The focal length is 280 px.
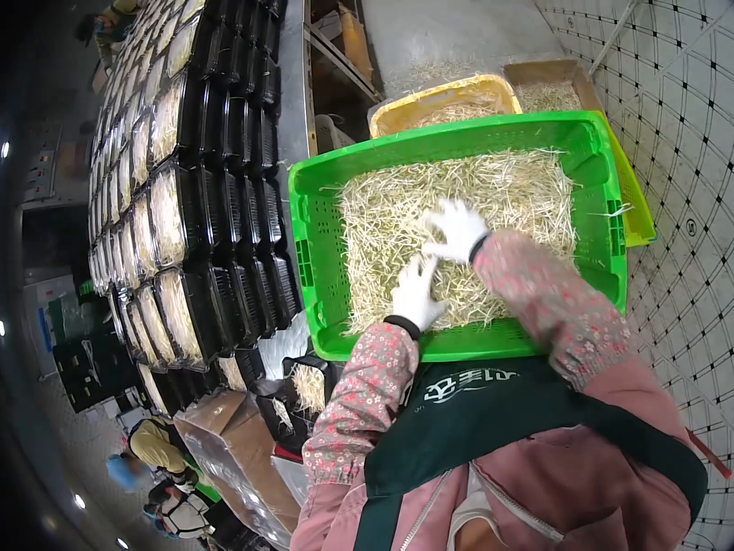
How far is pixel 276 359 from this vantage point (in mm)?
745

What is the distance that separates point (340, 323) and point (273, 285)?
6.94 inches

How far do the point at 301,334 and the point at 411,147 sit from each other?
0.505 m

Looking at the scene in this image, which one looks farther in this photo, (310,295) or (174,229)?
(310,295)

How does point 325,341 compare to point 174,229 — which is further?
point 325,341

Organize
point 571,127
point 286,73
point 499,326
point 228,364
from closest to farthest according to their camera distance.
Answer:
point 571,127
point 499,326
point 286,73
point 228,364

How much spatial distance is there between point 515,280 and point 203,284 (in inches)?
20.24

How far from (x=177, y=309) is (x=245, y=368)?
42.7cm

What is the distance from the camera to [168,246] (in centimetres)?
40.7

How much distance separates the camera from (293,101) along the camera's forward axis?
599mm

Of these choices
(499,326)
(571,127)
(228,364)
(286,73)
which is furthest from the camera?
(228,364)

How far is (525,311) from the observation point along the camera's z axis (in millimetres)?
333

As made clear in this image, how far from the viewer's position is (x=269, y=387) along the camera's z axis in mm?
787

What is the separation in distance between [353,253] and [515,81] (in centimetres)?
111.7

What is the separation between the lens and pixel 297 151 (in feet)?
2.003

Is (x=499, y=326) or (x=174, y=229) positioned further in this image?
(x=499, y=326)

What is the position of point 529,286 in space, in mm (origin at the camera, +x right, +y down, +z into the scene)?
(209, 15, 320)

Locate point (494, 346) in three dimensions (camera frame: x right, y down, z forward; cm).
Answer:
(22.8, 13.0, 46.3)

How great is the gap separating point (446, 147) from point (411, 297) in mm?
295

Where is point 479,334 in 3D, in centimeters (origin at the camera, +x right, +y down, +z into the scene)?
(21.8, 11.6, 51.3)

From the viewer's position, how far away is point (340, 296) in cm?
61.3

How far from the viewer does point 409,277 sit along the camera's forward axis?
0.529m

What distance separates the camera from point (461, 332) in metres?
0.538
